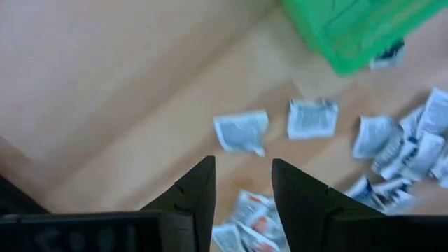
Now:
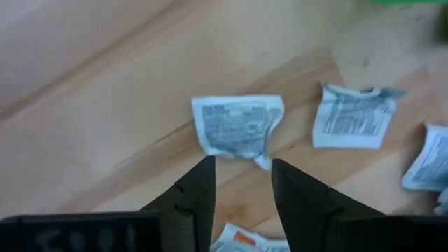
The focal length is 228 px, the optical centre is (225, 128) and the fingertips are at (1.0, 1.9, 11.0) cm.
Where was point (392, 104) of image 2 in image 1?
[336, 108]
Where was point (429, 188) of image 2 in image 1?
[368, 157]
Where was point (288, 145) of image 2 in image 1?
[273, 140]
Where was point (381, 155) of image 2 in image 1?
[335, 139]
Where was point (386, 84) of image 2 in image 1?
[330, 96]
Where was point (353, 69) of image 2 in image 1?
[309, 89]
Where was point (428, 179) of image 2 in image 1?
[366, 151]
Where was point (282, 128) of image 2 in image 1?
[268, 130]
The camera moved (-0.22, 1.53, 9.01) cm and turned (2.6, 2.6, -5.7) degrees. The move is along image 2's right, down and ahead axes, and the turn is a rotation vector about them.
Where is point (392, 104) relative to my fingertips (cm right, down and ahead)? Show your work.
Match in image 1: (336, 108)
Lens distortion: small
Corrected for the turn = (336, 108) rotated by (-2.6, -2.6, 5.7) degrees = (324, 129)
Disparity in x = 324 - 392 = -68 px
Pixels from centre = 324 - 225 = 99 px
Depth = (focal length * move right - pixels from centre * move ahead) / disparity = (228 * (-0.22) - 99 * 9.01) / (-68) = (-50.16 - 891.99) / (-68) = -942.15 / (-68) = 13.9 cm
Right of the camera = (x - centre x) * depth / focal length = (392 - 225) * 13.9 / 228 = 10.2 cm
Down from the camera = (y - centre y) * depth / focal length = (104 - 128) * 13.9 / 228 = -1.5 cm
Offset = (right, down, depth) - fingertips = (10.2, -1.5, 13.9) - (1.0, 1.9, 11.0) = (9.2, -3.4, 2.9) cm
Between the fingers? no
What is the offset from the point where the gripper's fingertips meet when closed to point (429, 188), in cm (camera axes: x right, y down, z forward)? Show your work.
Match in image 1: (368, 157)
Lens distortion: small
Corrected for the turn = (368, 157) rotated by (-2.6, -2.6, 5.7) degrees = (351, 180)
Disparity in x = 351 - 429 = -78 px
Pixels from centre = 351 - 225 = 126 px
Depth = (focal length * move right - pixels from centre * move ahead) / disparity = (228 * (-0.22) - 126 * 9.01) / (-78) = (-50.16 - 1135.26) / (-78) = -1185.42 / (-78) = 15.2 cm
Right of the camera ~ 13.8 cm
Down from the camera ~ 4.1 cm
Offset = (right, down, depth) - fingertips = (13.8, 4.1, 15.2) - (1.0, 1.9, 11.0) = (12.8, 2.2, 4.2) cm
Between the fingers? no
